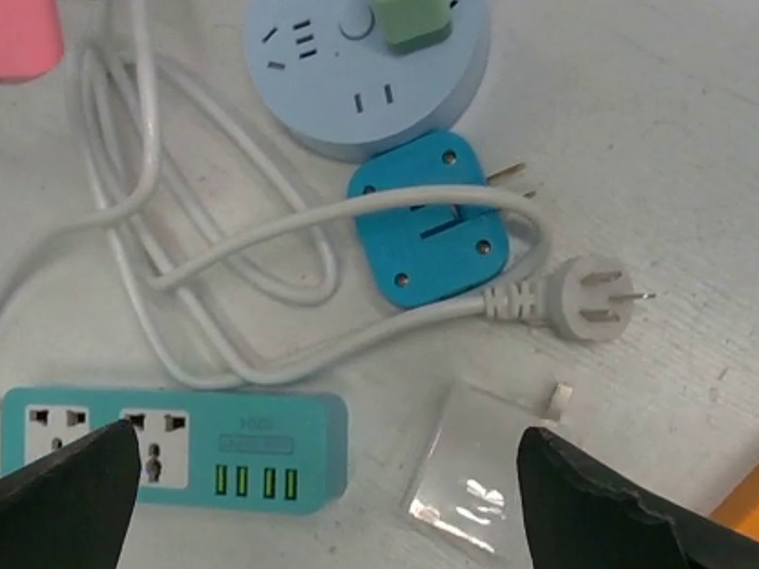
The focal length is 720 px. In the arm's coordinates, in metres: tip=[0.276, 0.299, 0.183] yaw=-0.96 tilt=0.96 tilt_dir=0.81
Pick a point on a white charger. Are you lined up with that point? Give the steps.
White charger: at (462, 478)
Going straight down, the gripper lands at: (433, 423)
Gap right in the image ~ 0.012 m
Gap up in the image ~ -0.022 m
Image right, in the arm's axes = (cos(yaw), sin(yaw)) = (cos(-0.96), sin(-0.96)) = (0.574, -0.819)
Image up, in the arm's axes = (-sin(yaw), cos(yaw)) = (0.819, 0.574)
Move = gap right * image right + gap up * image up = 0.012 * (0.574, -0.819) + (-0.022) * (0.819, 0.574) = (-0.011, -0.022) m
Goal = tip + move = (0.276, 0.299) + (-0.011, -0.022) = (0.265, 0.277) m
Distance to move = sqrt((-0.011)**2 + (-0.022)**2) = 0.025 m
Lined up (within 0.02 m)? 0.025 >= 0.02, so no
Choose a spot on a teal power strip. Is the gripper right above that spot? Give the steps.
Teal power strip: at (174, 445)
Going straight down, the gripper lands at: (433, 423)
Gap right in the image ~ -0.113 m
Gap up in the image ~ -0.013 m
Image right, in the arm's axes = (cos(yaw), sin(yaw)) = (cos(-0.96), sin(-0.96)) = (0.574, -0.819)
Image up, in the arm's axes = (-sin(yaw), cos(yaw)) = (0.819, 0.574)
Move = gap right * image right + gap up * image up = -0.113 * (0.574, -0.819) + (-0.013) * (0.819, 0.574) = (-0.076, 0.085) m
Goal = tip + move = (0.276, 0.299) + (-0.076, 0.085) = (0.200, 0.384) m
Distance to move = sqrt((-0.076)**2 + 0.085**2) = 0.114 m
Lined up (within 0.02 m)? 0.114 >= 0.02, so no
